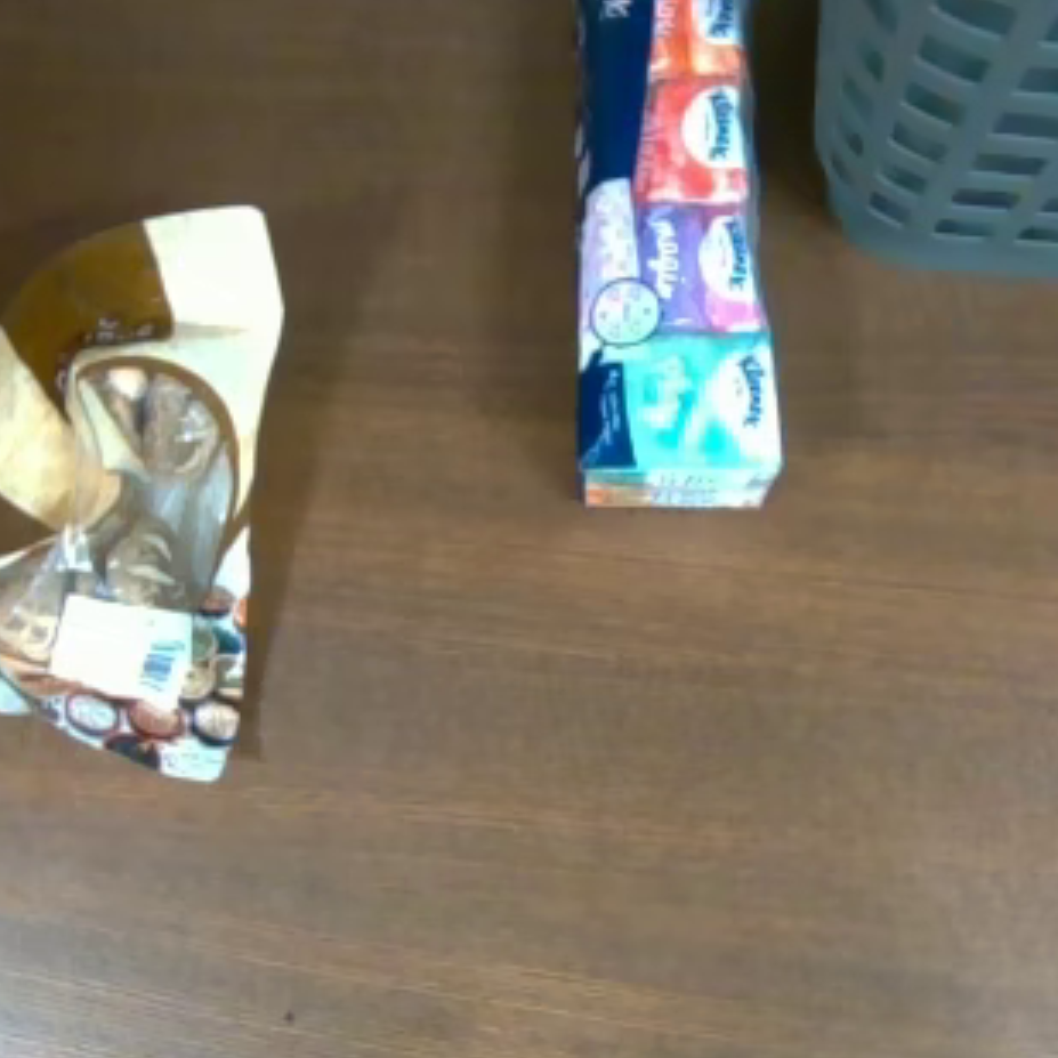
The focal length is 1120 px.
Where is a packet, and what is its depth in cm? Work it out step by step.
Pixel: (83, 631)
Edges: (23, 712), (200, 212)
Apparent size = √((200 − 23)² + (712 − 212)²) = 530 px
Actual size ≈ 19.9 cm
Depth = focal length × actual size / apparent size = 1120 × 19.9 / 530 = 42.1 cm
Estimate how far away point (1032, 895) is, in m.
0.410
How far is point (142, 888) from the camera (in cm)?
43.0
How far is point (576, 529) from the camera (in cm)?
45.2
